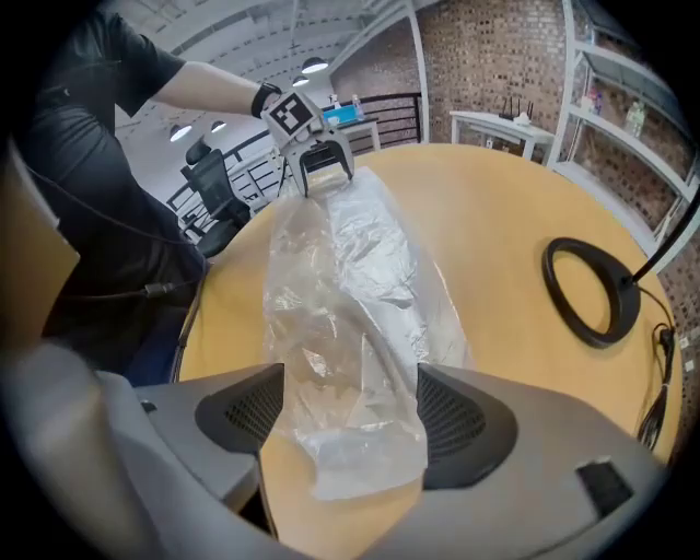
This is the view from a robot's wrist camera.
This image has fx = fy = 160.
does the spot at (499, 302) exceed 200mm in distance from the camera No
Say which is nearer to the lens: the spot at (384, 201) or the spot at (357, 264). The spot at (357, 264) sits closer.
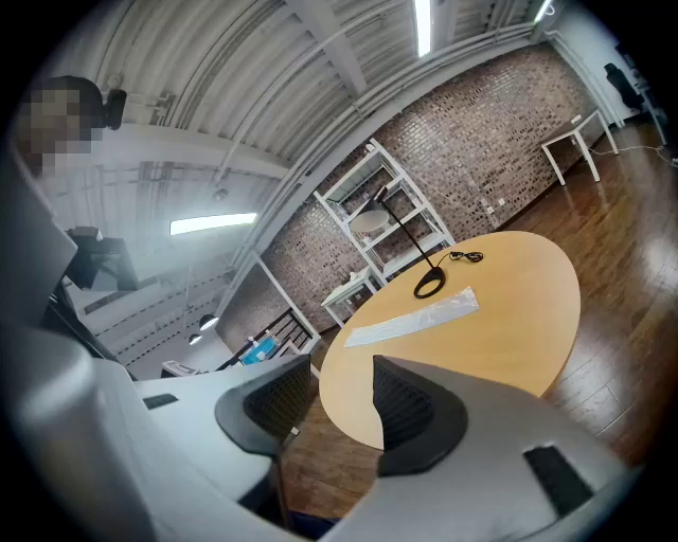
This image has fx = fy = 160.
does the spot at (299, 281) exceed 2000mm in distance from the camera Yes
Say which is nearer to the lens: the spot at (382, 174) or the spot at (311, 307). The spot at (382, 174) sits closer.
